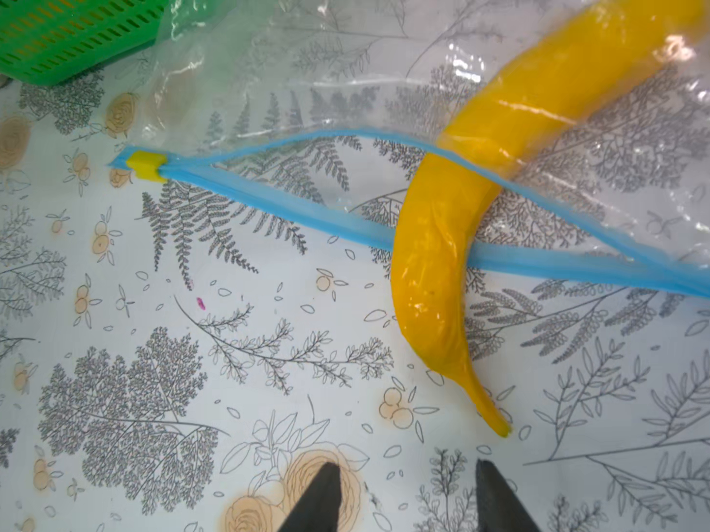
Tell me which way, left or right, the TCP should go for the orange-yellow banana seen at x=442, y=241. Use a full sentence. To bring the tool in line with the orange-yellow banana seen at x=442, y=241, nudge it right.
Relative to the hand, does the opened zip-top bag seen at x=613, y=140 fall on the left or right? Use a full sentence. For alignment with the opened zip-top bag seen at x=613, y=140, the direction of travel is right.
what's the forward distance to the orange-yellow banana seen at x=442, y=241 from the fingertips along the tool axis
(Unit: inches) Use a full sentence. For the fingertips to be even with the orange-yellow banana seen at x=442, y=241, the arm must advance 2.7 in.
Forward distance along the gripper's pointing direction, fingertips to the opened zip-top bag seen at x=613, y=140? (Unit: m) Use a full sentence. The approach depth from the fingertips to the opened zip-top bag seen at x=613, y=140 is about 0.093 m.
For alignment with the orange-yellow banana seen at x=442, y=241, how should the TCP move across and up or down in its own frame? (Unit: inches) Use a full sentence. The in-plane displacement from the gripper axis to the orange-yellow banana seen at x=442, y=241 amounts to 0.6 in to the right and 1.8 in up.
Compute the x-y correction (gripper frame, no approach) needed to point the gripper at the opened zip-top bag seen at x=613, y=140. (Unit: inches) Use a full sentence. In the gripper's frame, pointing the fingers straight at the opened zip-top bag seen at x=613, y=140 calls for a shift of 3.6 in to the right and 3.2 in up.
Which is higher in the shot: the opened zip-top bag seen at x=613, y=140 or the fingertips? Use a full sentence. The opened zip-top bag seen at x=613, y=140 is higher in the shot.
